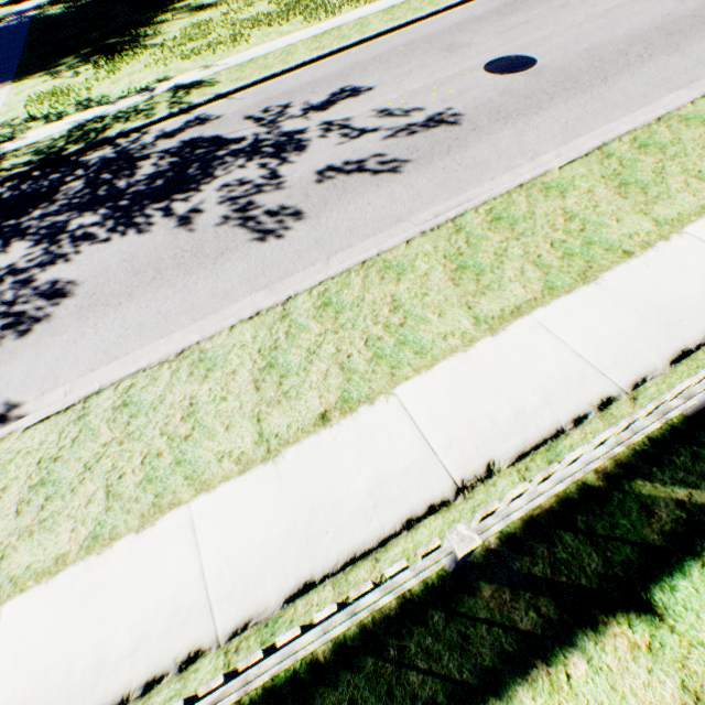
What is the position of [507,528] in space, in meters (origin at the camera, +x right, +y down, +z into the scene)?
(1.26, 1.43, 2.86)

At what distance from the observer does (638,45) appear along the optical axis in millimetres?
7430

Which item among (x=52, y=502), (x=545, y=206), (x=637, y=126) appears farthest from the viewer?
(x=637, y=126)

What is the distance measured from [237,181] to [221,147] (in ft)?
6.10

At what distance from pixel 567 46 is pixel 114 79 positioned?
15589 millimetres

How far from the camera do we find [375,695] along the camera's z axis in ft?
7.98

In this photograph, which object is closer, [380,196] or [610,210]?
[610,210]

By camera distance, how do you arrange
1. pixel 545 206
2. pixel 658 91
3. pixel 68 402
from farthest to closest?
pixel 658 91
pixel 545 206
pixel 68 402

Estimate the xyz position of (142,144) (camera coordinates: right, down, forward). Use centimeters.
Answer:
(-546, -540, 917)

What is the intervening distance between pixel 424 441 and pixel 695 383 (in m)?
1.93

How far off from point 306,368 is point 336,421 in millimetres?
762

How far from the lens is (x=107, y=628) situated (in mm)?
2865

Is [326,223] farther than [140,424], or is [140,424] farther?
[326,223]

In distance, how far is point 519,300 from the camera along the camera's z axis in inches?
159

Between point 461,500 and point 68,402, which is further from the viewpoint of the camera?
point 68,402

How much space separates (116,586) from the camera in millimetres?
3035

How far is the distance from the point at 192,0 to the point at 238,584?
3113 centimetres

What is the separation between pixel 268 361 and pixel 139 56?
1842 cm

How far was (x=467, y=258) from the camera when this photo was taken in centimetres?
456

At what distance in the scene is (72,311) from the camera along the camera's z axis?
557cm

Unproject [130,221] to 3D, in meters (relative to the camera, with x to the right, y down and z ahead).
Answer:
(-4.34, -2.55, 6.89)

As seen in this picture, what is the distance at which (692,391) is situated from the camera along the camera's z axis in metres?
2.15

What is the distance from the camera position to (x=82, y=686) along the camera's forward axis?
2.67m
